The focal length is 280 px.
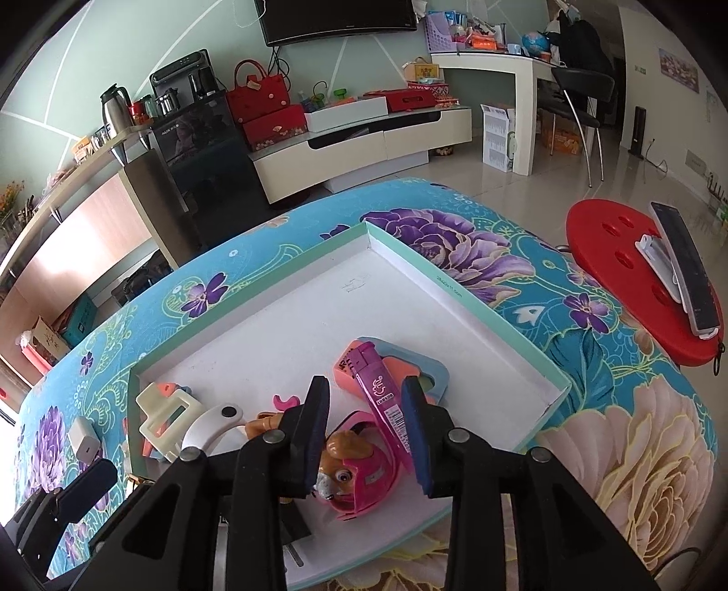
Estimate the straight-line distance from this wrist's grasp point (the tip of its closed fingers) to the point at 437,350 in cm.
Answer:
8.3

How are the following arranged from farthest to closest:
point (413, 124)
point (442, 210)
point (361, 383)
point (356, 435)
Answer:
1. point (413, 124)
2. point (442, 210)
3. point (361, 383)
4. point (356, 435)

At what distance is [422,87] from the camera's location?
1.264 meters

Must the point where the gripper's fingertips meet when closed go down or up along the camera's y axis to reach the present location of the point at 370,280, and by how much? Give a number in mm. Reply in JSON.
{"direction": "up", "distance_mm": 66}

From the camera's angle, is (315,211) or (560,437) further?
(315,211)

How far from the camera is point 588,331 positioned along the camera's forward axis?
0.555ft

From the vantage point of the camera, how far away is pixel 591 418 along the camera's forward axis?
0.127 meters

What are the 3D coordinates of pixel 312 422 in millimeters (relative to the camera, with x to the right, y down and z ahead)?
(-17, 37, 87)

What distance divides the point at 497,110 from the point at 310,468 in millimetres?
1684

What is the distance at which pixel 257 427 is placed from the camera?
13.6 centimetres

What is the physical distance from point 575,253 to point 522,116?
1.390 meters

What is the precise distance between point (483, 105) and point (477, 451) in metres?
1.720

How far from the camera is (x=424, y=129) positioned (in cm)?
125.8

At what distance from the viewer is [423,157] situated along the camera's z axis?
56.21 inches

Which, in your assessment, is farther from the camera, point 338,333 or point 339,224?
point 339,224

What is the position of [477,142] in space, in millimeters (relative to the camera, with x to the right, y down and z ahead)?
(836, -1246, 1640)

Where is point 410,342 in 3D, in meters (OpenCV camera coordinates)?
(0.035, 0.022, 0.202)

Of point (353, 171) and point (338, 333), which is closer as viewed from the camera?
point (338, 333)

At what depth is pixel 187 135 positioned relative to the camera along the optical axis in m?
0.758

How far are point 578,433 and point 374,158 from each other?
1.422 metres

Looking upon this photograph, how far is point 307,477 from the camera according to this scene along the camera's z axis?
0.066 meters

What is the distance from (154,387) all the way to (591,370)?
324 mm

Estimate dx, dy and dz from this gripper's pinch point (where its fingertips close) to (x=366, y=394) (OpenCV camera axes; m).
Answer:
(0.001, 0.009, 0.021)

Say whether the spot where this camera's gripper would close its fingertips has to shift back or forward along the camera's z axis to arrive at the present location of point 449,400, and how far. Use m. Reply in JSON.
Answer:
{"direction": "forward", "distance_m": 0.038}

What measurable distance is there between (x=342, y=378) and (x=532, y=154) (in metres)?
1.702

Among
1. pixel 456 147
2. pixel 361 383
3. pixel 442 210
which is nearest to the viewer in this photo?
pixel 361 383

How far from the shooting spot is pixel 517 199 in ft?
3.690
